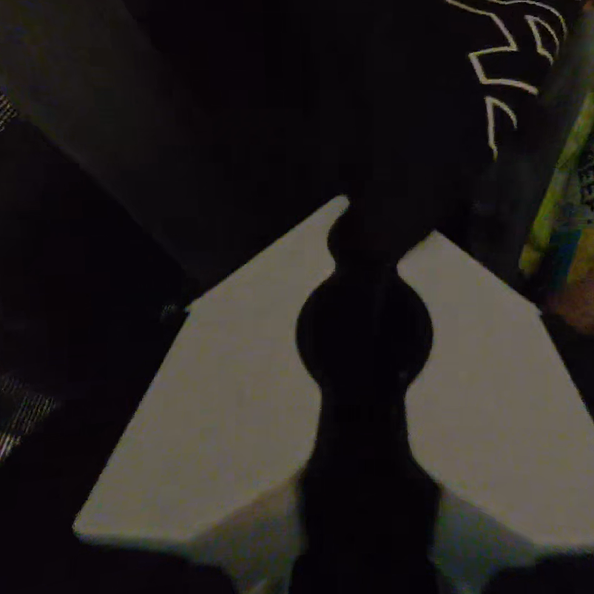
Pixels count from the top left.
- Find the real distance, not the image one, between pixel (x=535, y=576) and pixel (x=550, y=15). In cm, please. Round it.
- about 18 cm
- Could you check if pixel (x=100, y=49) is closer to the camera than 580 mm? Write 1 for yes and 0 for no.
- 1
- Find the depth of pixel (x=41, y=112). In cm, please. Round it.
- about 26 cm
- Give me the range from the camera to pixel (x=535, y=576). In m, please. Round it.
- about 0.06 m
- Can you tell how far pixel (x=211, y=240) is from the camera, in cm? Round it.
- about 32 cm
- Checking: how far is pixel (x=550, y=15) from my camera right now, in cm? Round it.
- about 18 cm
